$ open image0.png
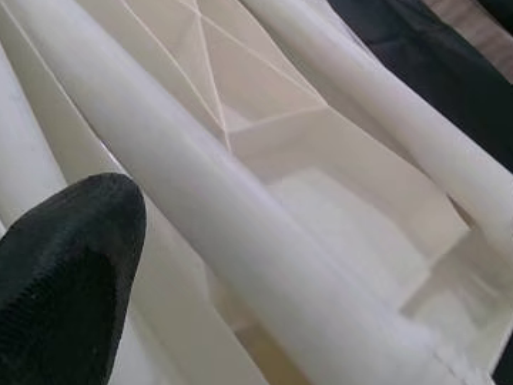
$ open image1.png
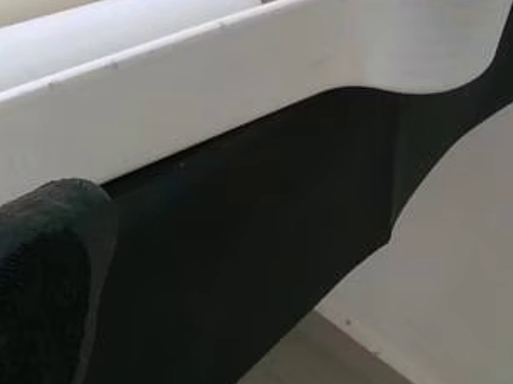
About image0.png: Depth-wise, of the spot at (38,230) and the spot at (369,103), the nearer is the spot at (38,230).
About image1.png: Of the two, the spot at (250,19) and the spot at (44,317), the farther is the spot at (250,19).
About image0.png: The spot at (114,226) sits 8.9 cm from the camera.
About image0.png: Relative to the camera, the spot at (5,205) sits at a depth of 17.7 cm.
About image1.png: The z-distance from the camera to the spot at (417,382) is 90.1 cm.
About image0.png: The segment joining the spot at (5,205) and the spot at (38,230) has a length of 11.0 cm.
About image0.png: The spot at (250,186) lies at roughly 19.5 cm from the camera.
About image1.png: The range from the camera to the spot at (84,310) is 9.3 cm.
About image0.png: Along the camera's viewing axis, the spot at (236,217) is 18.7 cm out.
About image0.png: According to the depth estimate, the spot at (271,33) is 39.5 cm from the camera.
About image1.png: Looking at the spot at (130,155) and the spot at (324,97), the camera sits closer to the spot at (130,155).
